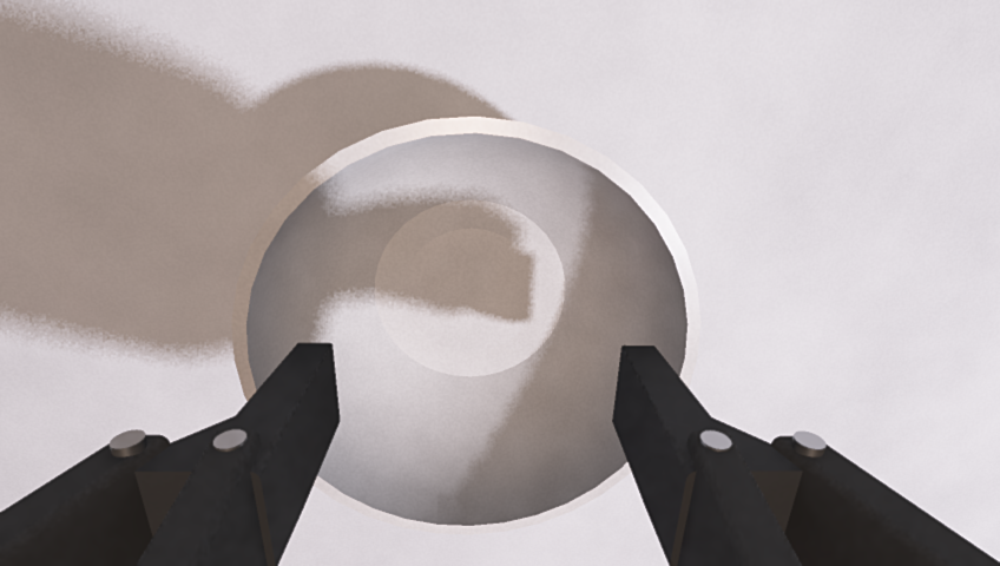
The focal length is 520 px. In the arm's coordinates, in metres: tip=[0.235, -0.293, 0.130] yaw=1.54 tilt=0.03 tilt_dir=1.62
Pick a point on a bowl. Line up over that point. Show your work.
Bowl: pixel (468, 317)
Going straight down, the gripper lands at: (474, 312)
Error right in the picture: about -0.002 m
Error up in the picture: about -0.002 m
Picture right, in the arm's axes = (cos(yaw), sin(yaw)) = (cos(1.54), sin(1.54)) = (0.031, 1.000)
Picture up, in the arm's axes = (-sin(yaw), cos(yaw)) = (-1.000, 0.031)
Move = error right * picture right + error up * picture up = -0.002 * (0.031, 1.000) + (-0.002) * (-1.000, 0.031) = (0.002, -0.002) m
Target = tip + move = (0.235, -0.293) + (0.002, -0.002) = (0.237, -0.295) m
Length of the move = sqrt(0.002^2 + (-0.002)^2) = 0.003 m
Lined up already (within 0.02 m)? 0.003 < 0.02, so yes
